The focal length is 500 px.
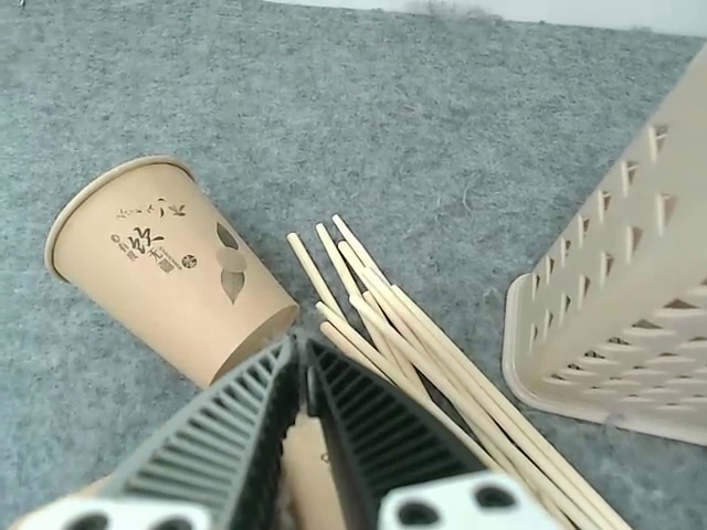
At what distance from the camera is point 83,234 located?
18.8cm

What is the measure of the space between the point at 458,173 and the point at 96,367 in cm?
21.1

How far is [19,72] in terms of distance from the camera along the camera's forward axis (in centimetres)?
29.8

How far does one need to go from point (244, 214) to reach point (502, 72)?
18.5 centimetres

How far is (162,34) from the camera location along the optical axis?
31.5cm

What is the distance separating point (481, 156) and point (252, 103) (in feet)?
0.452

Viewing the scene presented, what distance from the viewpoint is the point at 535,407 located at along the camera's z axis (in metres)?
0.226

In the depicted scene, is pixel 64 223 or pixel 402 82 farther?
pixel 402 82

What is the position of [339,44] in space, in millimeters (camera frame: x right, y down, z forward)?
(-3, -139, 319)

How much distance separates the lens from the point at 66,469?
0.217 metres

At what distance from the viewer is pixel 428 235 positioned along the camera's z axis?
0.879 feet

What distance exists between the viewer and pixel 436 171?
0.934 feet

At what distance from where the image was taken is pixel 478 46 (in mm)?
325

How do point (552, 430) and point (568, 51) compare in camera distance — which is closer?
point (552, 430)

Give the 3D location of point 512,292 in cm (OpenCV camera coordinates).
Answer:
(8.3, 1.4, 25.0)

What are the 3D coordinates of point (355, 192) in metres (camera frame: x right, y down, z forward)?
(0.006, -0.039, 0.277)

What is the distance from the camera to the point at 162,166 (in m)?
0.205

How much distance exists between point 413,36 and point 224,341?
0.240 m

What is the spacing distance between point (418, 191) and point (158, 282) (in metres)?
0.151

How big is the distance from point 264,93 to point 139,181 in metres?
0.132

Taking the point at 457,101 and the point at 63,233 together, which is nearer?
the point at 63,233
